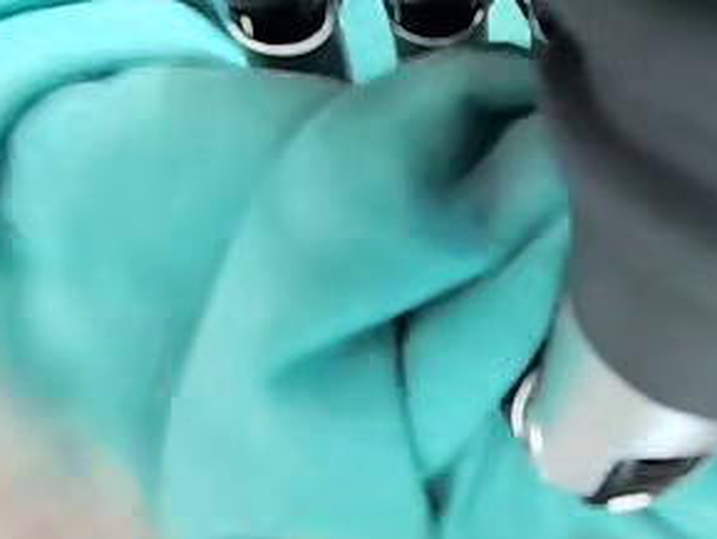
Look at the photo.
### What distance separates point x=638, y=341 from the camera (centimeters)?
around 9 cm

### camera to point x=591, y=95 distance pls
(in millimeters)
around 72 mm

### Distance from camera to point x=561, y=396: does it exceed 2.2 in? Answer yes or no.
yes

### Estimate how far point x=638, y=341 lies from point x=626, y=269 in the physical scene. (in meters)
around 0.01 m

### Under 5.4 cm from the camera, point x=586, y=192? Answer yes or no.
no

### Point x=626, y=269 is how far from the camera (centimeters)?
around 8 cm

